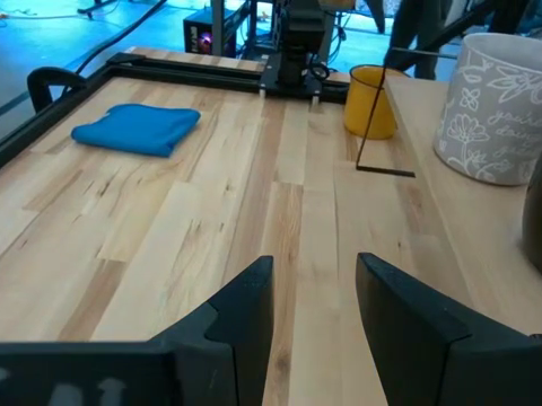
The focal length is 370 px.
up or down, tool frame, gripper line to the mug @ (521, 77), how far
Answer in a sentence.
In the eye-in-hand camera, the up/down gap between the gripper's aim and the mug @ (521, 77) is 2.1 inches up.

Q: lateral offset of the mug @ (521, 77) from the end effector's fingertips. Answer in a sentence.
Seen from the wrist camera, the mug @ (521, 77) is offset from the fingertips by 6.0 inches right.

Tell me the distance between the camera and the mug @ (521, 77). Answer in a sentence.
The camera sees the mug @ (521, 77) at a depth of 9.7 inches.

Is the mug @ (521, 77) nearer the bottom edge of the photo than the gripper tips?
No.

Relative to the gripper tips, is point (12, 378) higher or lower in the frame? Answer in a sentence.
In the frame, point (12, 378) appears lower than the gripper tips.

